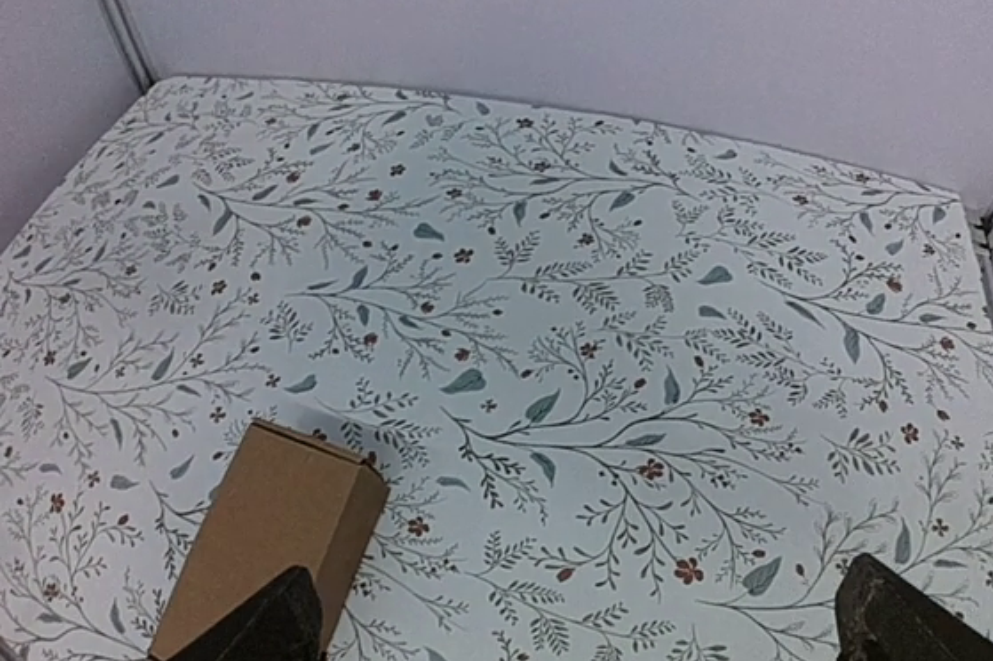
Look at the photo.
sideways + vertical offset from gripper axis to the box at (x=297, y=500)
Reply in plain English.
To center the box at (x=297, y=500) on the tool axis, the gripper moves 168 mm to the left and 167 mm down.

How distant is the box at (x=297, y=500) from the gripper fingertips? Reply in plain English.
The box at (x=297, y=500) lies roughly 301 mm from the fingertips.

